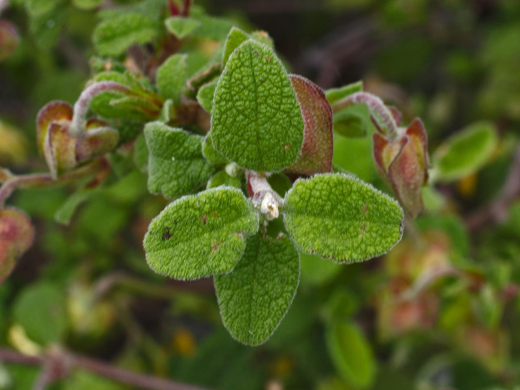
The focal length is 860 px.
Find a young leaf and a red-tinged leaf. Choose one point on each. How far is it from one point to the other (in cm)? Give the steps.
Young leaf: at (257, 111), depth ≈ 13.6 cm
Red-tinged leaf: at (313, 128), depth ≈ 14.4 cm
Gap across the image ≈ 1.0 cm
Depth gap = 14.4 - 13.6 = 0.8 cm
Total distance = √(gap across the image² + depth gap²) = √(1.0² + 0.8²) = 1.3 cm
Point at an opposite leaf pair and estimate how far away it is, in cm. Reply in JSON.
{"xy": [242, 244], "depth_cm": 13.5}
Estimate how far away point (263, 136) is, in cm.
13.8
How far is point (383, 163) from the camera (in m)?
0.157
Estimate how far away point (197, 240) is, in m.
0.134
